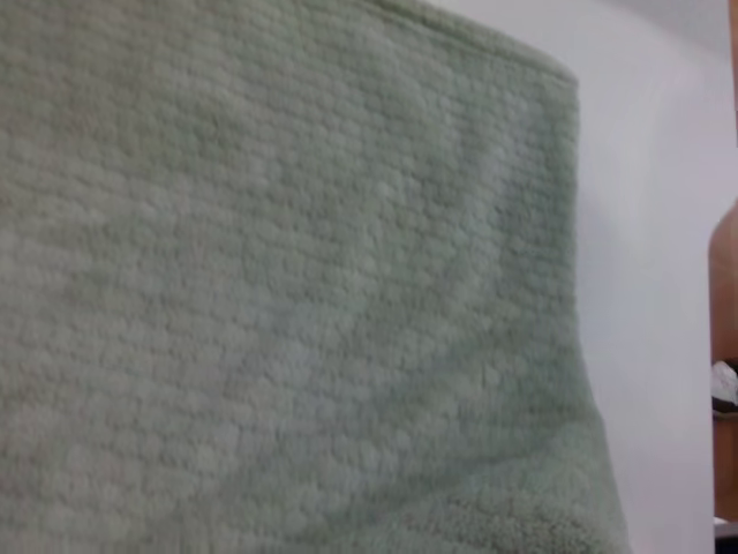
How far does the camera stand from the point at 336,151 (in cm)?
29.8

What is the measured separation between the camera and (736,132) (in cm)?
42.5

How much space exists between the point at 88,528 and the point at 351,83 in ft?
0.683

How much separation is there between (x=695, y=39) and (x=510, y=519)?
13.68 inches

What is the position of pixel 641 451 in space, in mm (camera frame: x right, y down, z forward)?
(121, 74, 306)

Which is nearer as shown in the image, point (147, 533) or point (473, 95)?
point (147, 533)

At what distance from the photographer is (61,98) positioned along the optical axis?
0.863 feet

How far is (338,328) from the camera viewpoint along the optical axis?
0.267m

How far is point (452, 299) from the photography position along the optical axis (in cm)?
29.1

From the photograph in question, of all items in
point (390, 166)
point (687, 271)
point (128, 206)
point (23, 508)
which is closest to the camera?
point (23, 508)

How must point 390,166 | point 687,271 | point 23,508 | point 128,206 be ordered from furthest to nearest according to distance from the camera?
point 687,271
point 390,166
point 128,206
point 23,508

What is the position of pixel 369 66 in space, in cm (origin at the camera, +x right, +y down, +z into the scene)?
(0.4, -9.9, 32.5)

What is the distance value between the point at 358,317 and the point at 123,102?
12.2 cm

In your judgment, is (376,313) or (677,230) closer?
(376,313)

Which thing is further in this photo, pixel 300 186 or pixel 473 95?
pixel 473 95

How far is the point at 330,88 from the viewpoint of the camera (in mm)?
312

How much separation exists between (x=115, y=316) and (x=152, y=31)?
125 millimetres

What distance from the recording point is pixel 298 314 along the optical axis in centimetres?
26.3

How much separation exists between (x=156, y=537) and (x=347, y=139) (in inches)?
6.85

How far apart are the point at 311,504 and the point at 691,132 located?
0.312 m

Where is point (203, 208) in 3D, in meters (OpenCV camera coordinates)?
(-0.059, -0.027, 0.266)

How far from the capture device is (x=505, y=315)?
296mm

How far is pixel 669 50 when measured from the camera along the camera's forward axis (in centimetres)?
43.2
